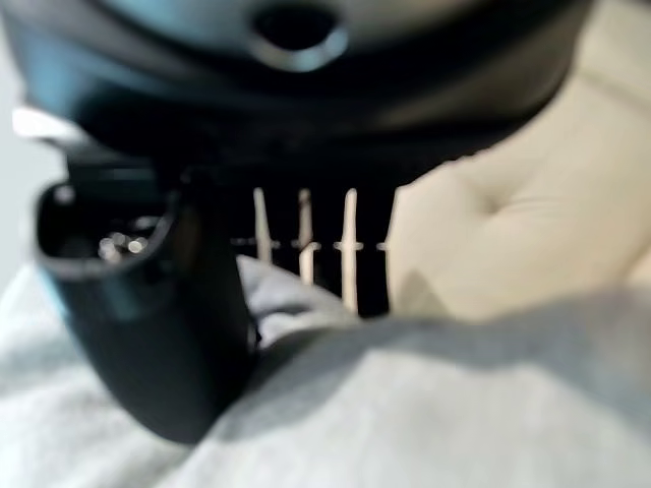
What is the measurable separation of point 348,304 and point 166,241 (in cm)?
9.1

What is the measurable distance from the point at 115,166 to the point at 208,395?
0.168 ft

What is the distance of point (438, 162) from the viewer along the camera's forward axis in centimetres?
6.2

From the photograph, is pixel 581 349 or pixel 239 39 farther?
pixel 581 349

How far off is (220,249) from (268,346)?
0.114ft

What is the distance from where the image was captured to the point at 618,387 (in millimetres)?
68

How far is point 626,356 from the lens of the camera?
0.239 ft

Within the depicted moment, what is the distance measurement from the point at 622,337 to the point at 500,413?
40 mm

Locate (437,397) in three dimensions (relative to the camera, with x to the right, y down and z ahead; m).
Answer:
(0.026, 0.033, 0.071)

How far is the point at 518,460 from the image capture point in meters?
0.061

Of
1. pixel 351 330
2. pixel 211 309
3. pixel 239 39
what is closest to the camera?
pixel 239 39

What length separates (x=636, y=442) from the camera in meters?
0.061

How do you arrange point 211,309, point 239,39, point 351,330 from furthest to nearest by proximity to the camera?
1. point 351,330
2. point 211,309
3. point 239,39

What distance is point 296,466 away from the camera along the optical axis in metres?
0.066

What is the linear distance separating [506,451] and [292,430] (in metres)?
0.045

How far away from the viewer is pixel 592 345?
0.248 feet

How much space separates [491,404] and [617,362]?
33mm

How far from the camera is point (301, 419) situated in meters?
0.072

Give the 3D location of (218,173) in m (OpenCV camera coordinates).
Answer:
(-0.023, -0.018, 0.067)

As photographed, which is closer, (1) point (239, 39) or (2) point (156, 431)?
(1) point (239, 39)

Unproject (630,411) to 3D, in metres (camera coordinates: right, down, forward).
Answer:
(0.066, 0.034, 0.065)

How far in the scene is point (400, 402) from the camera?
7.1 cm

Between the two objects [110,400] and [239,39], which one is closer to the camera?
[239,39]
